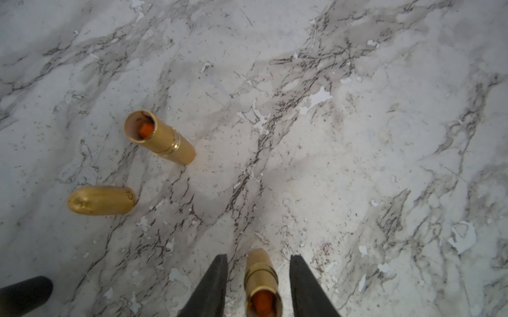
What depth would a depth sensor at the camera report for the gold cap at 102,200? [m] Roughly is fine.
0.11

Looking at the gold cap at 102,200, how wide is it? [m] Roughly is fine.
0.02

